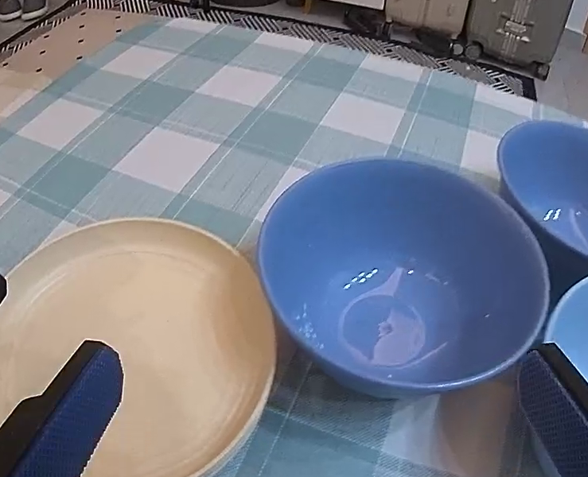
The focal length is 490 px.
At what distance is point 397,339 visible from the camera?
34.7 centimetres

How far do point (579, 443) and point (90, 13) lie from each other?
8.001 feet

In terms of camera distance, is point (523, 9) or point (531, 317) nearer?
point (531, 317)

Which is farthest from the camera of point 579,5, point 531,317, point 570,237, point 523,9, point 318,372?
point 579,5

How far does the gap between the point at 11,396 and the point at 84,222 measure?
0.186 meters

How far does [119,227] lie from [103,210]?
0.253 feet

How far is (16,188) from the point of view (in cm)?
45.4

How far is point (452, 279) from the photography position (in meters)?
0.362

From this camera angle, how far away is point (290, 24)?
190.5 centimetres

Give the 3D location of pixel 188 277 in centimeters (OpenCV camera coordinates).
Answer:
(-8.1, 3.0, 37.3)

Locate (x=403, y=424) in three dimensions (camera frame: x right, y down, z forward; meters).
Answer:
(0.073, 0.128, 0.312)

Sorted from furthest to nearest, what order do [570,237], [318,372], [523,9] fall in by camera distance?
[523,9], [570,237], [318,372]

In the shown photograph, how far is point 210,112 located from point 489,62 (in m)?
1.609

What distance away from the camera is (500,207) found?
0.328 meters

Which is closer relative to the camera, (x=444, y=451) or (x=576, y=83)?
(x=444, y=451)

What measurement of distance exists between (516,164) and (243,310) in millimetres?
267

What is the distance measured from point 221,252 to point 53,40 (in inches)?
77.12

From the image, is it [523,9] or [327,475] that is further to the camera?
[523,9]

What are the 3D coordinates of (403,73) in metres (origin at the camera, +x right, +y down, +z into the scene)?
(0.150, -0.228, 0.638)

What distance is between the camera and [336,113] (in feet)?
1.843

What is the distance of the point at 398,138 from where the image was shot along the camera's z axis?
0.535 metres

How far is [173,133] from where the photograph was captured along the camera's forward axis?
1.710 ft

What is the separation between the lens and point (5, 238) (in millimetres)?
409
